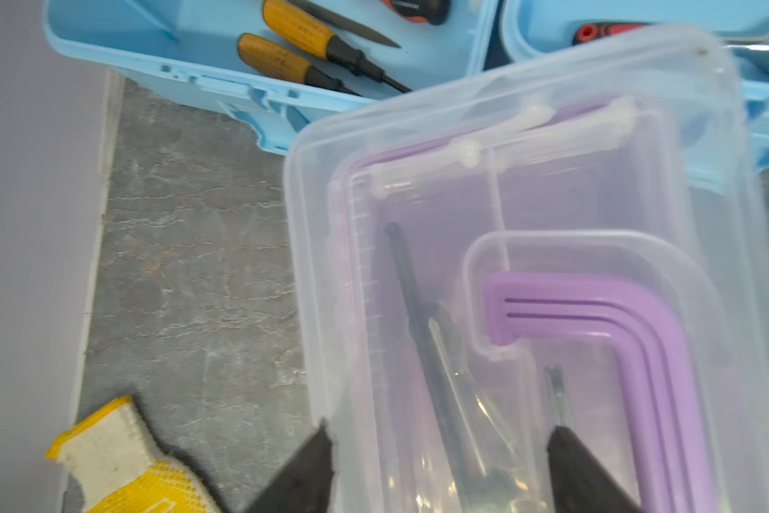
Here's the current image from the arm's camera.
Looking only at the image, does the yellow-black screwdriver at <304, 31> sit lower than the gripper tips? No.
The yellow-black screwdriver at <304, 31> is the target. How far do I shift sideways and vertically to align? Left 9.4cm, up 13.5cm.
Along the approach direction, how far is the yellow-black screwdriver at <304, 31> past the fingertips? 22.1cm.
